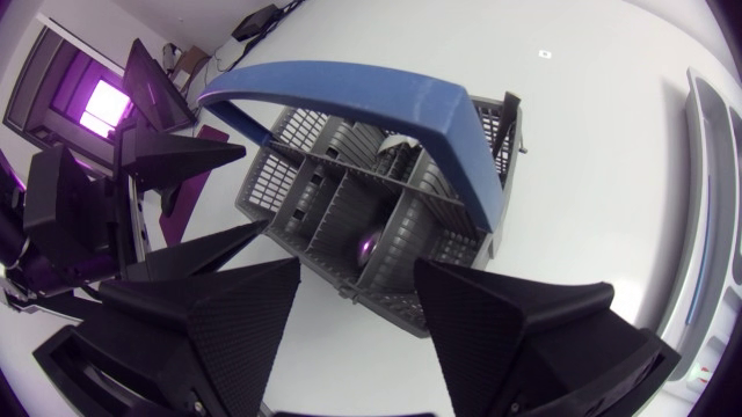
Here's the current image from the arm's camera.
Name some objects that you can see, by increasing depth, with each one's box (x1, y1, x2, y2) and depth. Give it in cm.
- gray plastic tray: [237, 108, 521, 337], 21.8 cm
- dark red notebook: [159, 125, 230, 247], 58.6 cm
- black monitor: [123, 39, 197, 133], 84.7 cm

